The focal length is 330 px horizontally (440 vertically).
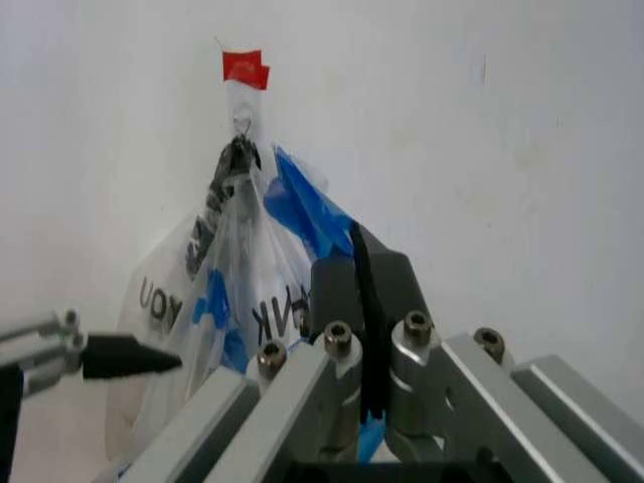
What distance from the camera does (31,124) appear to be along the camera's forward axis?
479mm

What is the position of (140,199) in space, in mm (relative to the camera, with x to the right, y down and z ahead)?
(-248, -45, 451)

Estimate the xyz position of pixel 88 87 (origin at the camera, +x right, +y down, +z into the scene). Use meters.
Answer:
(-0.318, -0.161, 0.445)

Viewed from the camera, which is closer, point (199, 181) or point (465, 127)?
point (465, 127)

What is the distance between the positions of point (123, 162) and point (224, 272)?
208 millimetres

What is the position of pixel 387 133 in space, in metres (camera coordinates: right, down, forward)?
(0.076, -0.090, 0.359)

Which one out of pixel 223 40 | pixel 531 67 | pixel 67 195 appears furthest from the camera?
pixel 67 195

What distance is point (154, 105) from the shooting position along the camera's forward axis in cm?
42.4

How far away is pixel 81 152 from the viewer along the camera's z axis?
0.465 meters

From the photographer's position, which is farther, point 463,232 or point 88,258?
point 88,258

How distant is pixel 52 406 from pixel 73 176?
31.4 cm

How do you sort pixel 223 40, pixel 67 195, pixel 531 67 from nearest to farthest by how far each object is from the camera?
pixel 531 67 → pixel 223 40 → pixel 67 195

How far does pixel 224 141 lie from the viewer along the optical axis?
407 mm

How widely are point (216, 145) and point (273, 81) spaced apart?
9.5 centimetres

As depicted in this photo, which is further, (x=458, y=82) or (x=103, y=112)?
(x=103, y=112)

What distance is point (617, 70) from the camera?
302mm

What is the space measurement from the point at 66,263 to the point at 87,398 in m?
0.174

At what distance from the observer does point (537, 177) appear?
1.087ft

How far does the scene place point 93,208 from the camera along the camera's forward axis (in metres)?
0.475

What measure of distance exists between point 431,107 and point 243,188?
21.6 centimetres

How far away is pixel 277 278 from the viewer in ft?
1.194

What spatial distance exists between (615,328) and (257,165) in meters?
0.406

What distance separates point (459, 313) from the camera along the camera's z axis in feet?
1.218
